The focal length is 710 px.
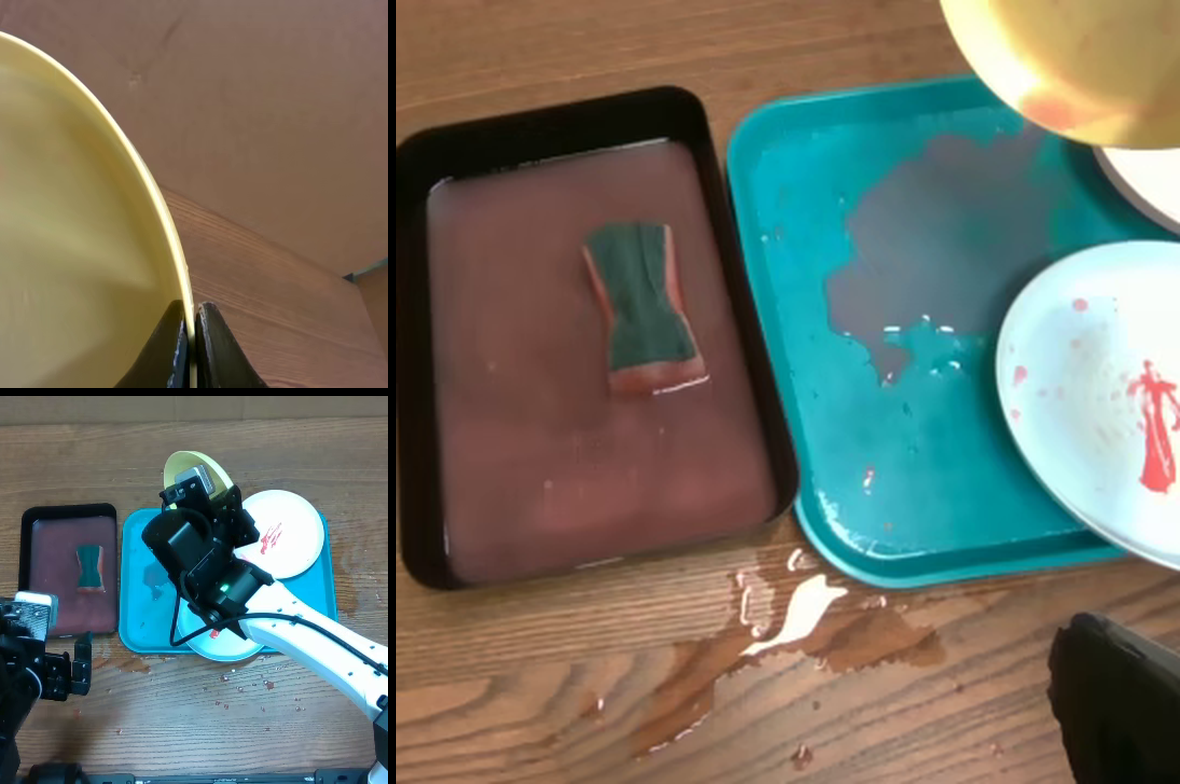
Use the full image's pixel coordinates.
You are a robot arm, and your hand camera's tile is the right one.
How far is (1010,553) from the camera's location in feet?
1.173

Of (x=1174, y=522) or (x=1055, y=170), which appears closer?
(x=1174, y=522)

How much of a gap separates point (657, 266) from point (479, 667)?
22.1 centimetres

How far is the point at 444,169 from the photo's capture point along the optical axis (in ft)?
1.352

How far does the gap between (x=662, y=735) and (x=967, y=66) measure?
0.447 metres

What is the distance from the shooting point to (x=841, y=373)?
39.1cm

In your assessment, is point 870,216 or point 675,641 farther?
point 870,216

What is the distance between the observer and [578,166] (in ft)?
1.406

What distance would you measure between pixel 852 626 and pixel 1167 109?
0.263 m

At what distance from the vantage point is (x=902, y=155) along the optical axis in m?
0.451

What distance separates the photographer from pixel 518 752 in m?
0.310

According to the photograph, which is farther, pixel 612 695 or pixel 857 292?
pixel 857 292

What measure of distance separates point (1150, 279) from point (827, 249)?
0.585ft

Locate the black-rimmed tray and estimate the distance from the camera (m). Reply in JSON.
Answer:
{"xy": [416, 373], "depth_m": 0.358}

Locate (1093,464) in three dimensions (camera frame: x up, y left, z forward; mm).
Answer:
(-36, -151, 369)

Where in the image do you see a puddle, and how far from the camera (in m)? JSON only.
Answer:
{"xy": [799, 621], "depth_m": 0.342}

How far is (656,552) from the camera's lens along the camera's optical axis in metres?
0.342

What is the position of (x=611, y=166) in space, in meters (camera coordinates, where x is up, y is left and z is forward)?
(0.140, 0.111, 0.430)

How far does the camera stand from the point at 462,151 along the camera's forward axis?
40.7 cm

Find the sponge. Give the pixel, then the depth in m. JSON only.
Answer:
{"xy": [645, 316], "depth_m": 0.367}
